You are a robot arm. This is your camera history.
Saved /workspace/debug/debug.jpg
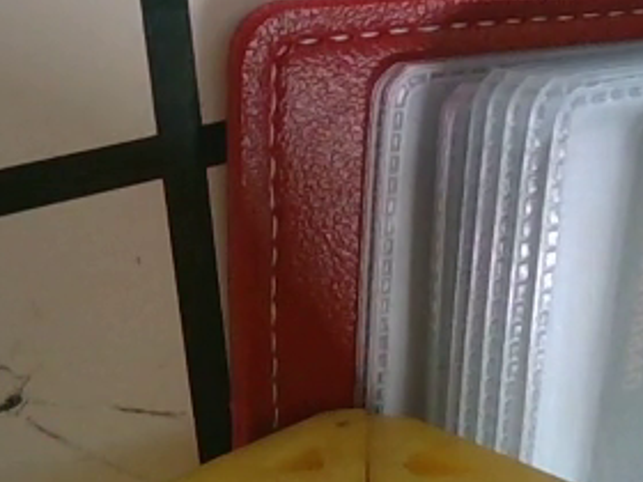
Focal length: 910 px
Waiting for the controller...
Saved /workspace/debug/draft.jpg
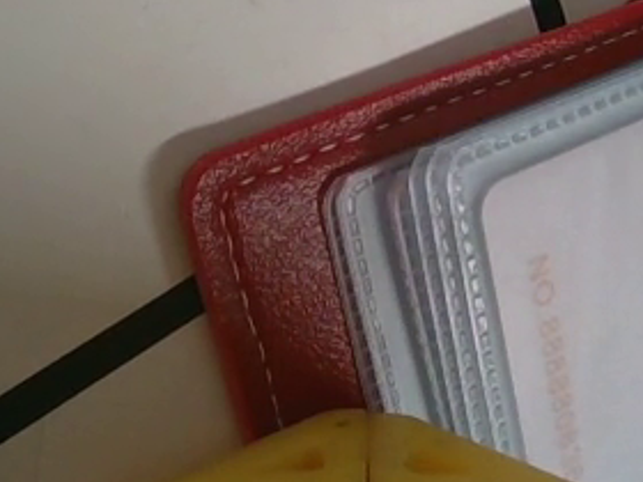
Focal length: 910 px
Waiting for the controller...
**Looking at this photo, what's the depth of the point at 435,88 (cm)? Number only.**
9.0

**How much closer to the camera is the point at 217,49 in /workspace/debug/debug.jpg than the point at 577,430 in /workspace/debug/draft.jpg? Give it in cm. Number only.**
2.4

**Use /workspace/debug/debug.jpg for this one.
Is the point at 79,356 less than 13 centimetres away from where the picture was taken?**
yep

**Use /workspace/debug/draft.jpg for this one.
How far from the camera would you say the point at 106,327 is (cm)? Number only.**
8.4

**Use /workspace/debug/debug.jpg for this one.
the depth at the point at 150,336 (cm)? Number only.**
8.4

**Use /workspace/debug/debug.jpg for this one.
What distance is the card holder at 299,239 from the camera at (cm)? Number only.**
8.2

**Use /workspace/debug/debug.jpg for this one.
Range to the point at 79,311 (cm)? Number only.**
8.0

